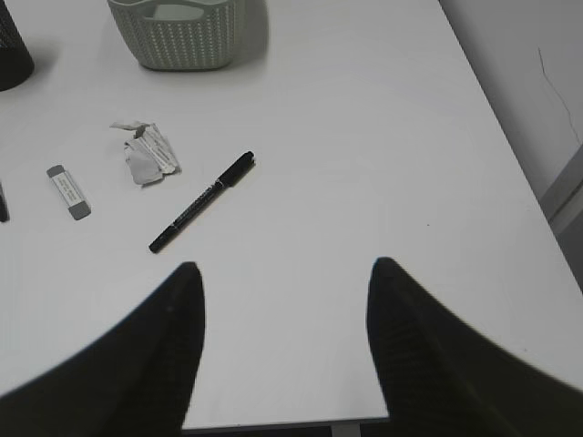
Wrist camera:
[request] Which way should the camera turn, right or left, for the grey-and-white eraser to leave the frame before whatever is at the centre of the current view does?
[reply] right
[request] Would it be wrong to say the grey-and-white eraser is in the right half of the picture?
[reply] yes
